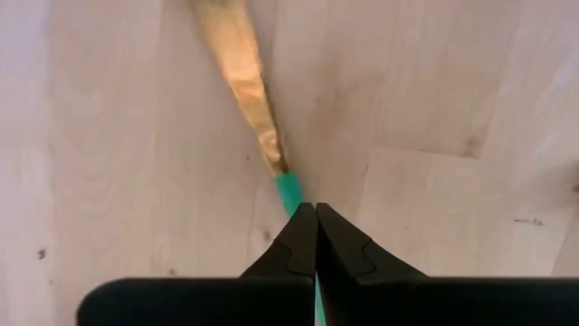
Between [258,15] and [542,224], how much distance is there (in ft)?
0.491

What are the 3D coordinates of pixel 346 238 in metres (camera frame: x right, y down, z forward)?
(0.014, 0.019, 0.075)

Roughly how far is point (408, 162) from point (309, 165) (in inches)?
1.64

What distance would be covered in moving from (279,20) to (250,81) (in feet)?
0.084

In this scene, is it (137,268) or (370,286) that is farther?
(137,268)

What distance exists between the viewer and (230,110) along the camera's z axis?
121 millimetres

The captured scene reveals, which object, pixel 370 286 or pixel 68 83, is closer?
pixel 370 286

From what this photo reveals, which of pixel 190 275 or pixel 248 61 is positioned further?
pixel 190 275

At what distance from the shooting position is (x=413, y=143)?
122mm

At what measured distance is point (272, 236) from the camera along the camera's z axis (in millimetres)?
132

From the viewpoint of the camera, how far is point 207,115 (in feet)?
0.398

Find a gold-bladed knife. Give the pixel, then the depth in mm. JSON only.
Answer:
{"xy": [249, 86], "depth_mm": 118}

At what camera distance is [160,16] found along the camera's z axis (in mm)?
113

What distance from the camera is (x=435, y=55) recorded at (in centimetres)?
11.4

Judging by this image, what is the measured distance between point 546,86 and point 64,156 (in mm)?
203

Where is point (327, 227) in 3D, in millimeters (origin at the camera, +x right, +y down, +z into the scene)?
(10, 17, 83)

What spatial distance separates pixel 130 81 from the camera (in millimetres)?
119

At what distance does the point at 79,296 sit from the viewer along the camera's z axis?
0.141m
